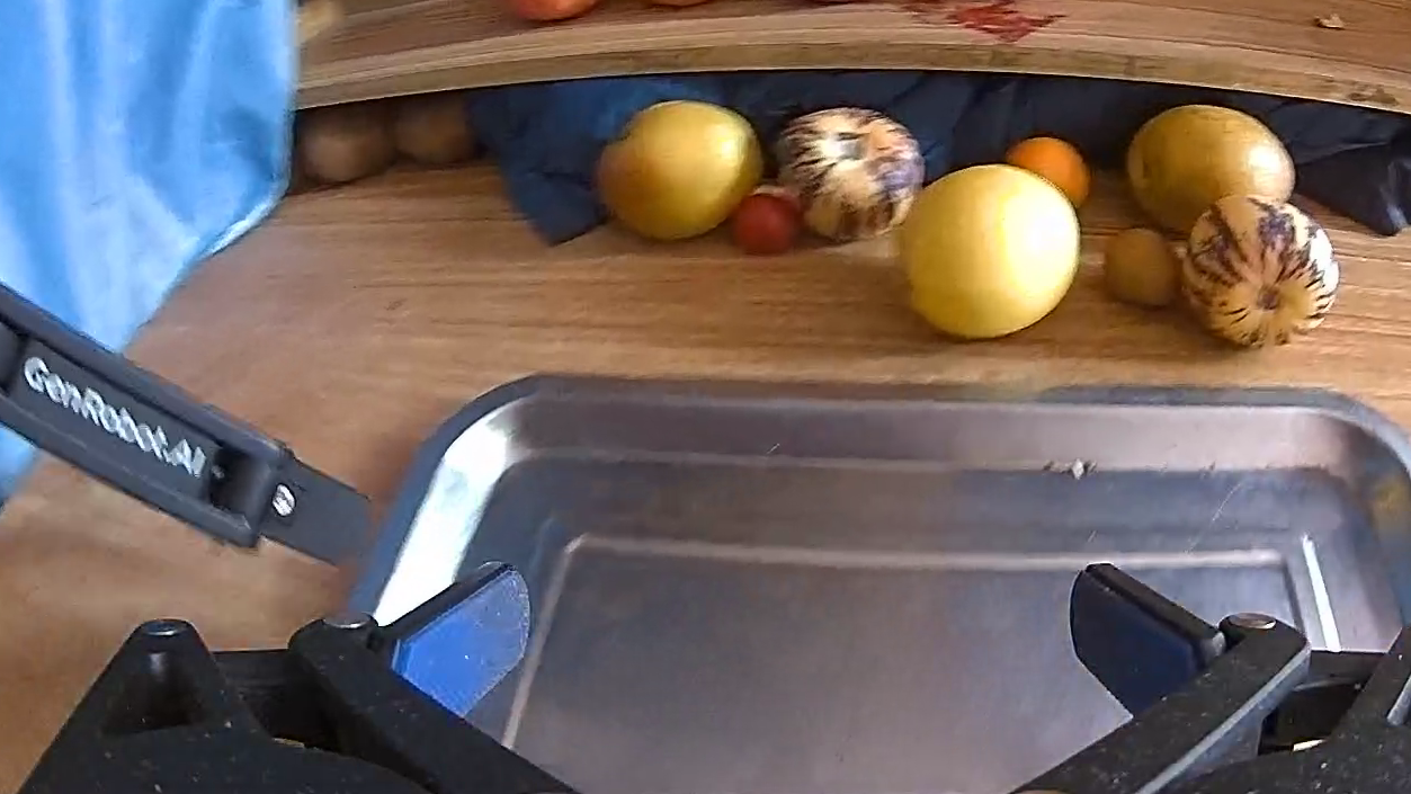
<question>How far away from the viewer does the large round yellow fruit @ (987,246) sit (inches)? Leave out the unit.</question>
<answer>9.7</answer>
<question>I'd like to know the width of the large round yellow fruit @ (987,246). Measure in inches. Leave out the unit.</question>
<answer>2.3</answer>
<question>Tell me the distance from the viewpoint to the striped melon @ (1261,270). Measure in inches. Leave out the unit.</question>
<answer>9.3</answer>
